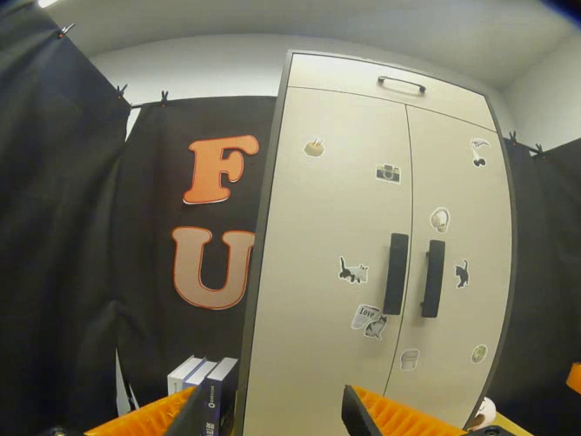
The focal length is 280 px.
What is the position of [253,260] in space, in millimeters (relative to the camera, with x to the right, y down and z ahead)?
(-62, 80, 456)

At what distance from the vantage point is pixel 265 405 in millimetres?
394

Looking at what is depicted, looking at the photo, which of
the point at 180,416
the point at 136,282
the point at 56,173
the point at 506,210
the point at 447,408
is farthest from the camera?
the point at 136,282

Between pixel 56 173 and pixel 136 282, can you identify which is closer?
pixel 56 173

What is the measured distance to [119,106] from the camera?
1.057 meters

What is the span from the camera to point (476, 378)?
38.3cm

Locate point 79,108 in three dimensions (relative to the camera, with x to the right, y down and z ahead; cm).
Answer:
(-79.8, -53.3, 77.5)

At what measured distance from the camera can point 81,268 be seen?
2.599 feet

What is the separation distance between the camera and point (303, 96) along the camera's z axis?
0.545 metres

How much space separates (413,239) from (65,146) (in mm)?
1109

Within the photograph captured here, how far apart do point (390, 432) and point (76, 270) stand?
1077 mm

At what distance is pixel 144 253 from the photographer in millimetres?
977

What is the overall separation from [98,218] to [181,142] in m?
0.502

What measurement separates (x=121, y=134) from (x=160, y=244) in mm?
649

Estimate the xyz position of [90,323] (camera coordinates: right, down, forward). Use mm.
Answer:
(-750, 417, 772)

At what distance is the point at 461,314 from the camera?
1.397 feet

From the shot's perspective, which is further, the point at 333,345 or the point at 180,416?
the point at 333,345

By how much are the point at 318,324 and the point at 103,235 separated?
3.022 ft

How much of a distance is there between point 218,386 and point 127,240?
0.803 metres

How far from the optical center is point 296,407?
0.394 m

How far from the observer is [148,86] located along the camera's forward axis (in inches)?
48.36

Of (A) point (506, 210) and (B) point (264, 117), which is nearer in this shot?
(A) point (506, 210)

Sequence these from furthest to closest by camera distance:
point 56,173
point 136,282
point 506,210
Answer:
point 136,282
point 56,173
point 506,210
